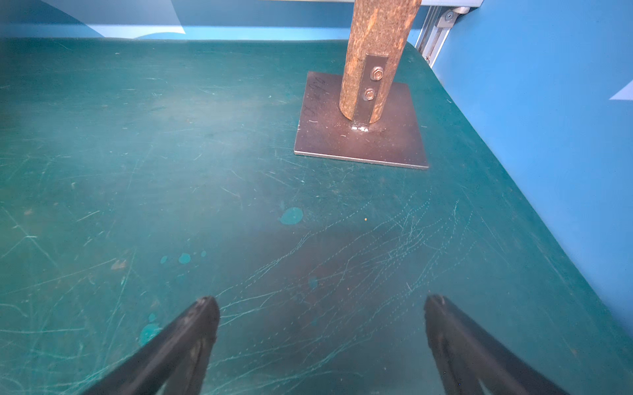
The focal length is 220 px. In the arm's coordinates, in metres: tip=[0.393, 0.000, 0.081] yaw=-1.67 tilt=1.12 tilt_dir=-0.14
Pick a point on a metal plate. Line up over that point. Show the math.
Metal plate: at (328, 140)
Going straight down, the gripper lands at: (308, 334)
Error right in the picture ≈ 0.018 m
Error up in the picture ≈ 0.175 m
Picture right, in the arm's axes = (cos(yaw), sin(yaw)) = (cos(-1.67), sin(-1.67)) = (-0.099, -0.995)
Picture up, in the arm's axes = (-sin(yaw), cos(yaw)) = (0.995, -0.099)
Move = error right · picture right + error up · picture up = 0.018 · (-0.099, -0.995) + 0.175 · (0.995, -0.099) = (0.172, -0.035) m
Target = tip + move = (0.393, 0.000) + (0.172, -0.035) = (0.565, -0.035) m
Length of the move = √(0.172² + (-0.035)²) = 0.176 m
Lined up to begin with (within 0.02 m)? 0.176 ≥ 0.02, so no
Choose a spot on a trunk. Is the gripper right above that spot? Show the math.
Trunk: at (373, 58)
Going straight down, the gripper lands at: (308, 334)
Error right in the picture ≈ 0.047 m
Error up in the picture ≈ 0.187 m
Picture right, in the arm's axes = (cos(yaw), sin(yaw)) = (cos(-1.67), sin(-1.67)) = (-0.099, -0.995)
Picture up, in the arm's axes = (-sin(yaw), cos(yaw)) = (0.995, -0.099)
Move = error right · picture right + error up · picture up = 0.047 · (-0.099, -0.995) + 0.187 · (0.995, -0.099) = (0.181, -0.065) m
Target = tip + move = (0.393, 0.000) + (0.181, -0.065) = (0.574, -0.065) m
Length of the move = √(0.181² + (-0.065)²) = 0.192 m
Lined up (within 0.02 m)? 0.192 ≥ 0.02, so no
